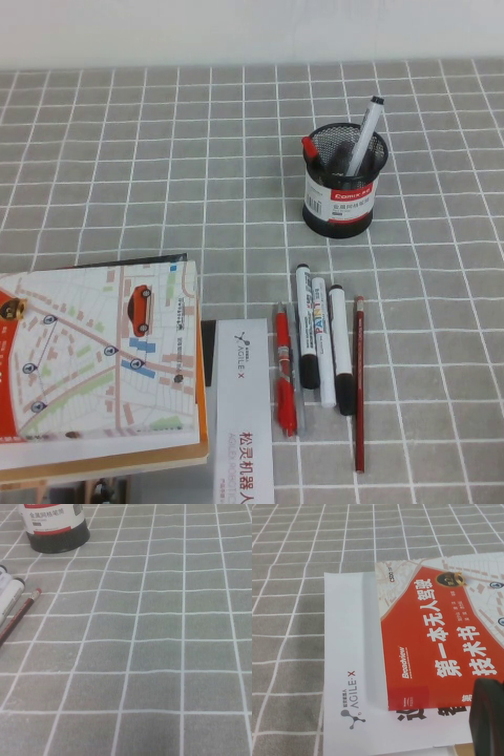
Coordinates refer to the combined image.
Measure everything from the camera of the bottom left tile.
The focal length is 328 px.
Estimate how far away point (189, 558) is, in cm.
40.9
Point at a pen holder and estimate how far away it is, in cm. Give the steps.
Pixel: (51, 522)
Opposite edges: (25, 526), (83, 511)
Size in pixels = √((83 − 25)² + (526 − 511)²) = 60 px
True size ≈ 7.7 cm
Depth = focal length × true size / size in pixels = 328 × 7.7 / 60 = 42.1 cm
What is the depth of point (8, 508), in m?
0.566
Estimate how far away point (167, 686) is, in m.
0.268
